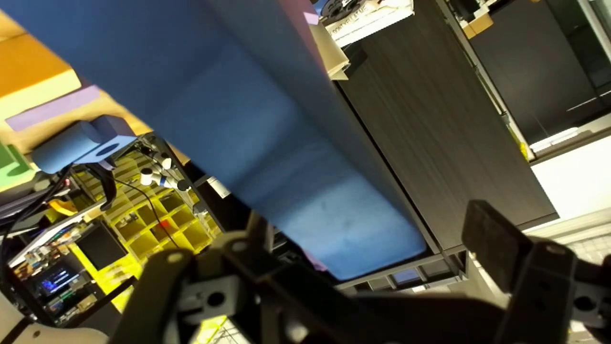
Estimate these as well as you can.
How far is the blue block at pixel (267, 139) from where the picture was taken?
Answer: The depth is 9.1 centimetres.
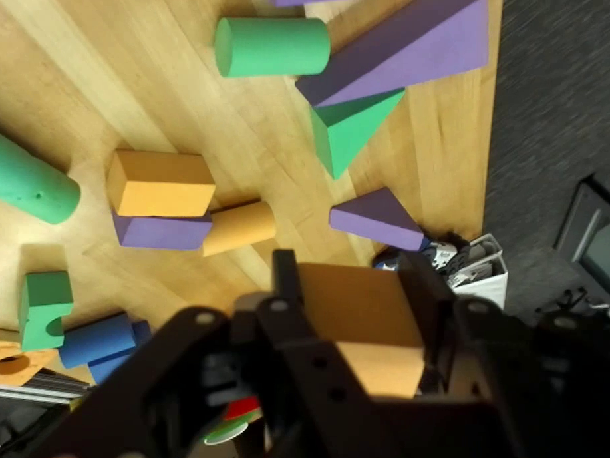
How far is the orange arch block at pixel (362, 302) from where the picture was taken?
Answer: The depth is 15.6 centimetres.
